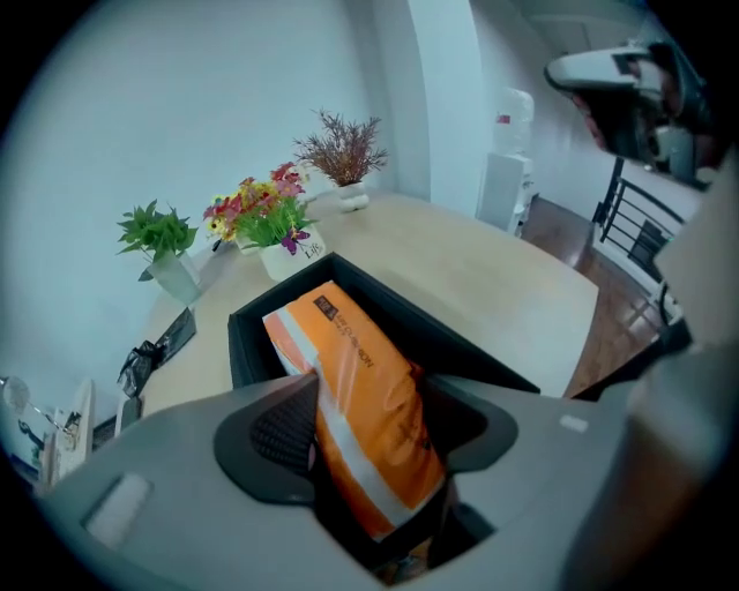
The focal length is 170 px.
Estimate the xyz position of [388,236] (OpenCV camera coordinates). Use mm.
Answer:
(40, -125, 367)

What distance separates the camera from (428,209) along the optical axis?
44.5 centimetres

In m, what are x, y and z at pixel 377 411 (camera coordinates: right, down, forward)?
(0.003, 0.059, 0.077)

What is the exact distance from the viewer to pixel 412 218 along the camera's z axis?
412mm

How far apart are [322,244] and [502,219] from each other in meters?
1.46

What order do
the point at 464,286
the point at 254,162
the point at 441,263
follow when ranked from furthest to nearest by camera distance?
1. the point at 254,162
2. the point at 441,263
3. the point at 464,286

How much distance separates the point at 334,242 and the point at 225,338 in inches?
11.26

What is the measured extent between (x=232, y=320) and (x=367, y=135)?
508 mm

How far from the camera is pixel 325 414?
3.08 inches

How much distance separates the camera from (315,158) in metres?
0.38

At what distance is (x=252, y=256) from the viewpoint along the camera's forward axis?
41.7 cm

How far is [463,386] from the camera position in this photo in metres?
0.06

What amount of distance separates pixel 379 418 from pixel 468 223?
1.427 feet

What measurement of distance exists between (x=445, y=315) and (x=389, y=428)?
0.17 metres

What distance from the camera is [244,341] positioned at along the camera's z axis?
0.386 feet

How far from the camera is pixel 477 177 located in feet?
3.02

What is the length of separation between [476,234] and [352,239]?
27.0cm

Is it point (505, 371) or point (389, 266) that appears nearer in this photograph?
point (505, 371)

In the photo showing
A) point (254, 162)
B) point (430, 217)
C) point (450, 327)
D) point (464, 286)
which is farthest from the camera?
point (254, 162)

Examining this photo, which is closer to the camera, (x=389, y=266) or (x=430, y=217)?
(x=389, y=266)

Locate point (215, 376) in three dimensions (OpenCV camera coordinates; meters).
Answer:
(-0.224, 0.121, 0.189)

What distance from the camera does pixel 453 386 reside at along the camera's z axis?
6.6cm

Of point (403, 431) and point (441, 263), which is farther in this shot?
point (441, 263)
